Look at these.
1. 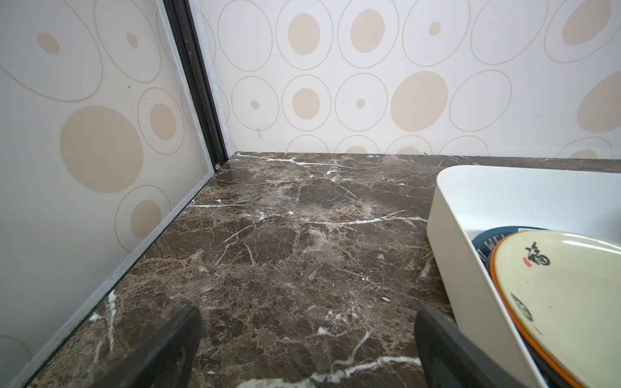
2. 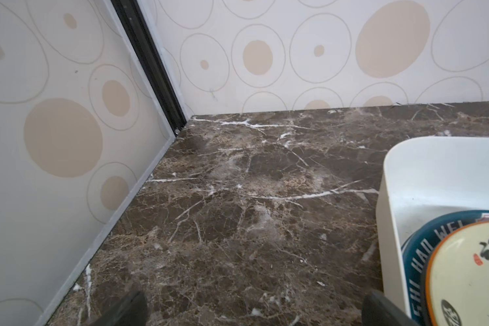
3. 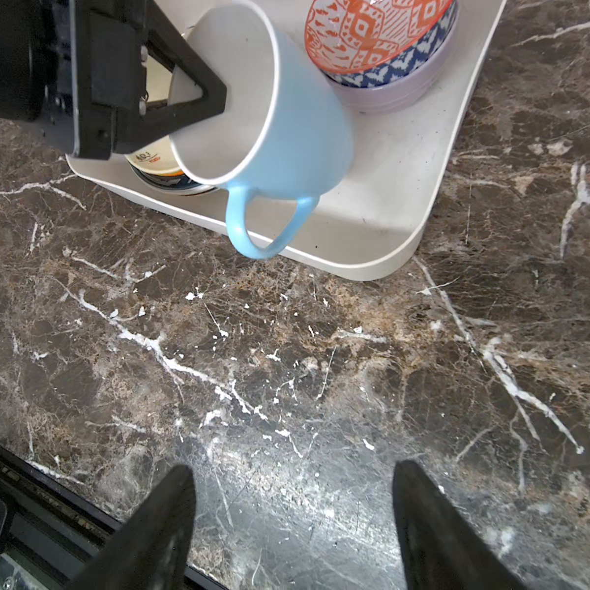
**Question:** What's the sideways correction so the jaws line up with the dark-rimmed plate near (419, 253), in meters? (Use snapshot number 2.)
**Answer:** 0.143 to the right

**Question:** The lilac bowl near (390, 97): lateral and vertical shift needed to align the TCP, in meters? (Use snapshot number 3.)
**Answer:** 0.076 to the right, 0.098 up

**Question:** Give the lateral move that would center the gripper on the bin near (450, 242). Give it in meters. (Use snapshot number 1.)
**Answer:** 0.132 to the right

